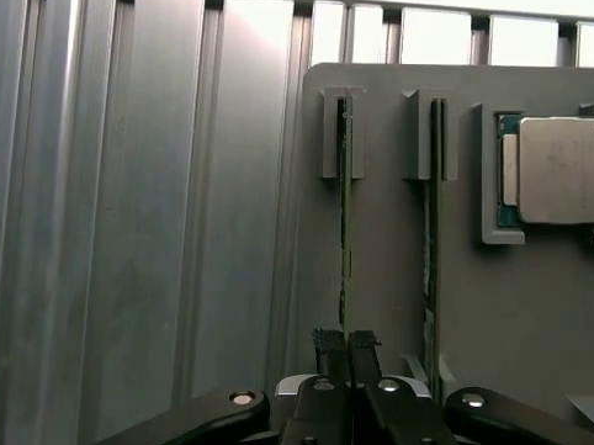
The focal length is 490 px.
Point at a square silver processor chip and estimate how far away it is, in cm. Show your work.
Pixel: (565, 189)
Edges: (565, 117), (565, 223)
Span in the image = 223 - 117 = 106 px
Actual span ~ 4.2 cm
Distance = focal length * actual span / span in the image = 490 * 4.2 / 106 = 19.4 cm
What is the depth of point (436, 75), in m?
0.210
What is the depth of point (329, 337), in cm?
13.0
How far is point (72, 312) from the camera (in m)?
0.211
